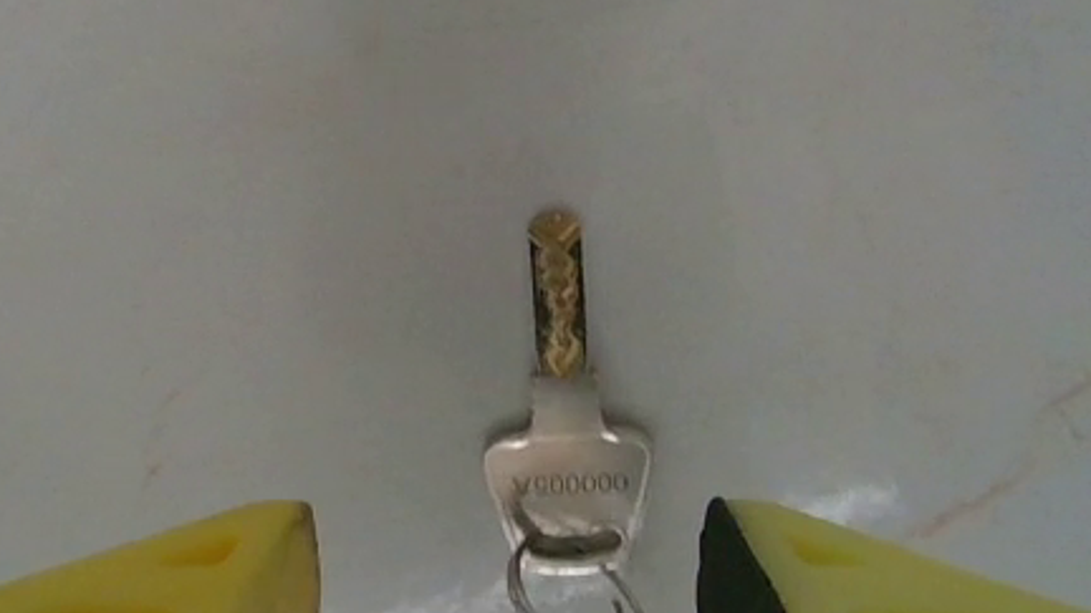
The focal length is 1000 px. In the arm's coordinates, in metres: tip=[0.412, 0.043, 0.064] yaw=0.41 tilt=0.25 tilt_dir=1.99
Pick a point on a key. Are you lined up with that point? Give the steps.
Key: at (561, 377)
Going straight down, the gripper lands at: (513, 367)
Gap right in the picture ≈ 0.006 m
Gap up in the picture ≈ -0.001 m
Picture right, in the arm's axes = (cos(yaw), sin(yaw)) = (cos(0.41), sin(0.41)) = (0.917, 0.399)
Picture up, in the arm's axes = (-sin(yaw), cos(yaw)) = (-0.399, 0.917)
Move = gap right * picture right + gap up * picture up = 0.006 * (0.917, 0.399) + (-0.001) * (-0.399, 0.917) = (0.006, 0.001) m
Goal = tip + move = (0.412, 0.043) + (0.006, 0.001) = (0.418, 0.044) m
Length of the move = sqrt(0.006^2 + 0.001^2) = 0.006 m
Lined up (within 0.02 m)? 0.006 < 0.02, so yes
